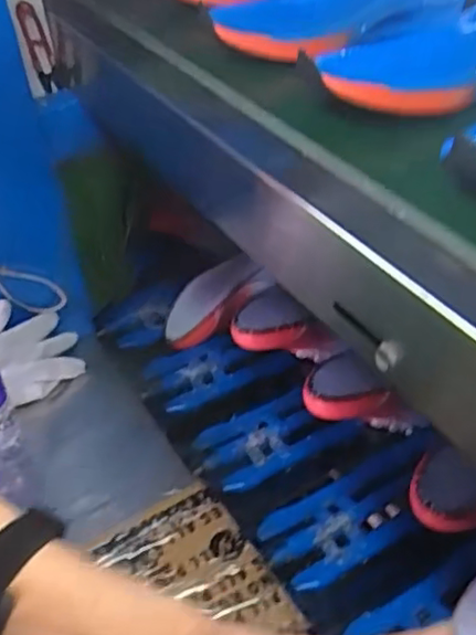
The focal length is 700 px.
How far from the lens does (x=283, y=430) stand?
31.68 inches

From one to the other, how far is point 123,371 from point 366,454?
321mm

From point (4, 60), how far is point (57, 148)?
0.339 ft

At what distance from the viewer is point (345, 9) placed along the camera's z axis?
61.8 cm

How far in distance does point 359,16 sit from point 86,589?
1.636 feet

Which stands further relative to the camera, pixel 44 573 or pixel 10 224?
pixel 10 224

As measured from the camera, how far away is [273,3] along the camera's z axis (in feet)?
2.09

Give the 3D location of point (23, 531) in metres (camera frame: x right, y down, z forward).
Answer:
(-0.105, 0.105, 0.341)

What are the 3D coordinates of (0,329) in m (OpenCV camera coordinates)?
(-0.270, 0.015, 0.806)

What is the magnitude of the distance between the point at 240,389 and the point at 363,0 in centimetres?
45.8

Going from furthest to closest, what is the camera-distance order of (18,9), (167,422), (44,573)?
(167,422) > (18,9) > (44,573)

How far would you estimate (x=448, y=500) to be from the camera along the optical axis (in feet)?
2.02

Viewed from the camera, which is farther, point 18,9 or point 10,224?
point 10,224

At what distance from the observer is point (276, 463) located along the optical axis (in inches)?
31.20

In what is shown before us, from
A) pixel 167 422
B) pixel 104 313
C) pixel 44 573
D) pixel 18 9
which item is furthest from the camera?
pixel 104 313

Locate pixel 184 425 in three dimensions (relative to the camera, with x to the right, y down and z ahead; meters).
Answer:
(-0.062, 0.129, 0.826)

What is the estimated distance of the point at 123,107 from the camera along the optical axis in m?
0.64

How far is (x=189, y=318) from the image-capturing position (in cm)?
93.0

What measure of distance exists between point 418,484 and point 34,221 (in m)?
0.53

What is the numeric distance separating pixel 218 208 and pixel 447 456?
0.31 metres

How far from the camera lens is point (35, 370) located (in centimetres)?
82.7

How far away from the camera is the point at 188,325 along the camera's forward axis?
92.8cm

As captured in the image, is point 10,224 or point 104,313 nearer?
point 10,224
